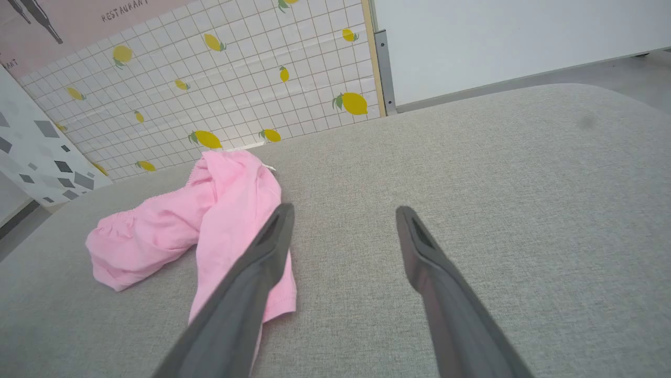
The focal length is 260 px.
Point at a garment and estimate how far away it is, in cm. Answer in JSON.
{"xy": [213, 214], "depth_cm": 24.3}
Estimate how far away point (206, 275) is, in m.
0.21
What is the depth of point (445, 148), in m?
0.30
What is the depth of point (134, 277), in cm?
26.0
